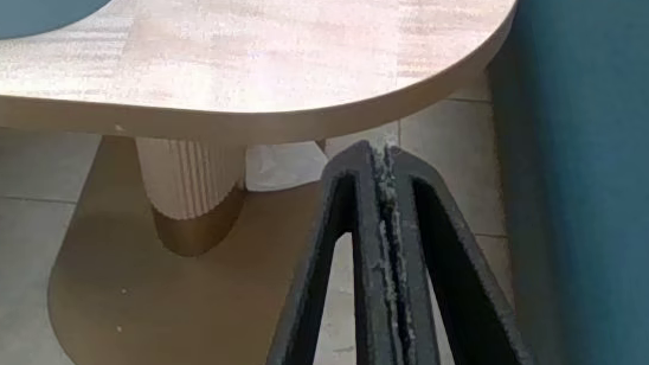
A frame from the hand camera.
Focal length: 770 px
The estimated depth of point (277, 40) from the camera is 38 centimeters.
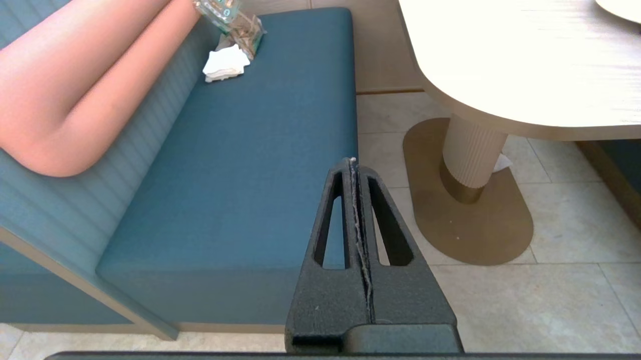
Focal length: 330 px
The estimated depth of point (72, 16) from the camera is 59 centimeters.
